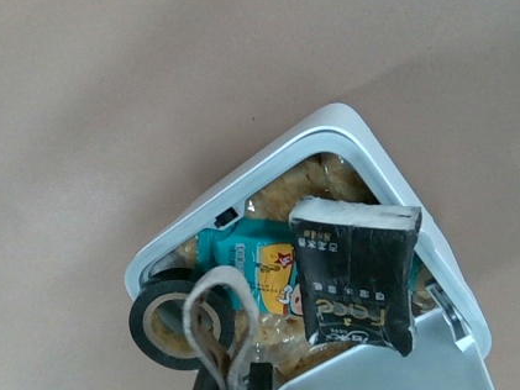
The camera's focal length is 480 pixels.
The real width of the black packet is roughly 0.05 meters.
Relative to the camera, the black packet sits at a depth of 0.20 meters.
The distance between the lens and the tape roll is 0.26 meters.
